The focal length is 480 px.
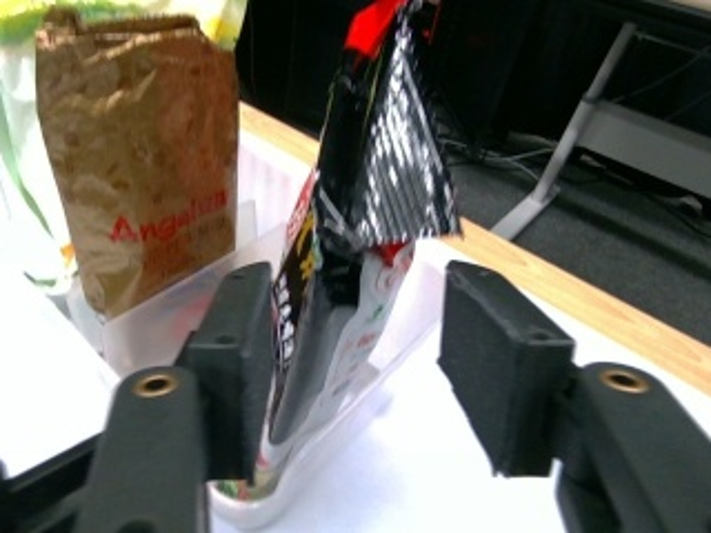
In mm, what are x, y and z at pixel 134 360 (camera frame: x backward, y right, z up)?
(-248, -118, -50)

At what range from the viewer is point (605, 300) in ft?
1.381

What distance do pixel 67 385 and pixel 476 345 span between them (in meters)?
0.256

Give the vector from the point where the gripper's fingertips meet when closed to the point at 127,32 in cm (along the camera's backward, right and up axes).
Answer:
(-5.6, -8.2, 9.2)

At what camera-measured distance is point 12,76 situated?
0.215 m

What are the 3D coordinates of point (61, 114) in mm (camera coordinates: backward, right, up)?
(-167, -108, 56)

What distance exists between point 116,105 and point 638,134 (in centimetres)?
165.5

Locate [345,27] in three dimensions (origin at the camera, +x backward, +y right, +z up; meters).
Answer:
(-1.474, -0.033, 0.731)

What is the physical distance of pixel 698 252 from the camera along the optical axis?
169.7 centimetres

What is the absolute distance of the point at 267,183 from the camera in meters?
0.294

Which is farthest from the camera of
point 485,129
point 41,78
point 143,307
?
point 485,129

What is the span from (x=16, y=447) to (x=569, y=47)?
6.714 feet

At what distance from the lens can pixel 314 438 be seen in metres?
0.167

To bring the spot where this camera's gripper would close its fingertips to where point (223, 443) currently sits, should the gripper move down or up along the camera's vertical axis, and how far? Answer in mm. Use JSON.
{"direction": "down", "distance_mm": 21}

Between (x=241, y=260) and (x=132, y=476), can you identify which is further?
(x=241, y=260)

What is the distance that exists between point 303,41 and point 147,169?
1.528m

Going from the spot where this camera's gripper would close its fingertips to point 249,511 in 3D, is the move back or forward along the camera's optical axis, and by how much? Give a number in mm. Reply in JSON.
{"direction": "forward", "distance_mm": 78}

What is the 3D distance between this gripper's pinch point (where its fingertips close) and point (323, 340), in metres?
0.016

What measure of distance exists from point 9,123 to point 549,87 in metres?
2.021

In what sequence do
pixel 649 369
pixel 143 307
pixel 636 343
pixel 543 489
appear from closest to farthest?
pixel 143 307
pixel 543 489
pixel 649 369
pixel 636 343

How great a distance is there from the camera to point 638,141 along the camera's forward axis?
1.514 m

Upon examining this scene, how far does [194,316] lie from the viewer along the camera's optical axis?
270mm

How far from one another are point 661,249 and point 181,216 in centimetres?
180.8

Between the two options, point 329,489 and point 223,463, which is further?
point 329,489

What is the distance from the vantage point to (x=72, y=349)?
0.275 m

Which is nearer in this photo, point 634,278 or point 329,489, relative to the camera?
point 329,489

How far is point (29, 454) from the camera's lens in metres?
0.229
